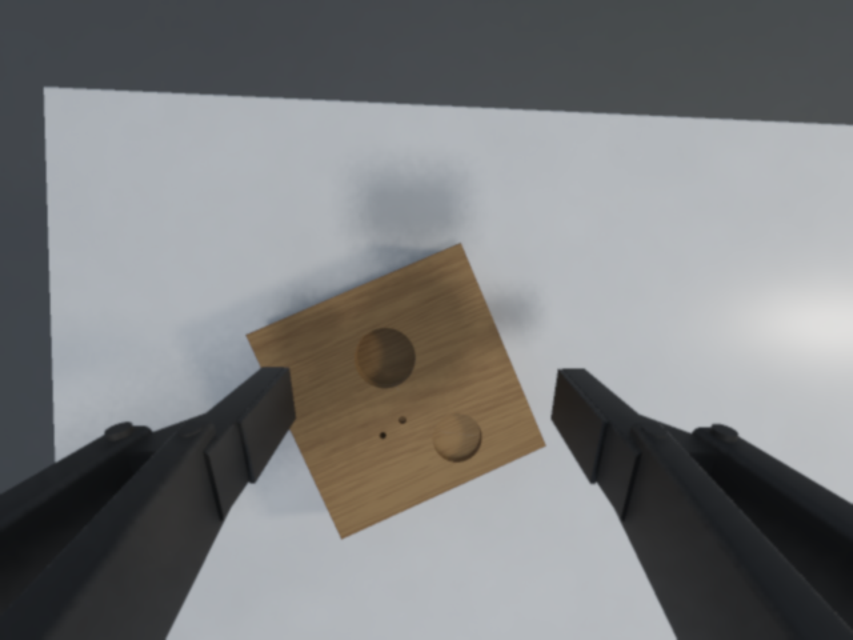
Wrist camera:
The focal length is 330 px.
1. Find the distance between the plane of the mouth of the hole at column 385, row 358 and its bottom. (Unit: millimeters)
11
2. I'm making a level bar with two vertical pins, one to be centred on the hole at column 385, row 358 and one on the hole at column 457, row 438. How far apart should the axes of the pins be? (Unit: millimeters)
62
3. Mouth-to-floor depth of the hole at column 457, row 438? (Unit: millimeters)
6
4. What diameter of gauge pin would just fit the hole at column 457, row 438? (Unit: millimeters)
29
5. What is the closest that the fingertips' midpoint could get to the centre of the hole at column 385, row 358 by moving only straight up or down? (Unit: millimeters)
18
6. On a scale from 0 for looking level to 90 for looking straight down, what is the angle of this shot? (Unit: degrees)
86
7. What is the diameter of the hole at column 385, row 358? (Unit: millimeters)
35
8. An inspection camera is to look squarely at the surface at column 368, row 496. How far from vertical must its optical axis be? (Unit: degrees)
0
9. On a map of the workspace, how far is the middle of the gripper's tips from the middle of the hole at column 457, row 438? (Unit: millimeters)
52
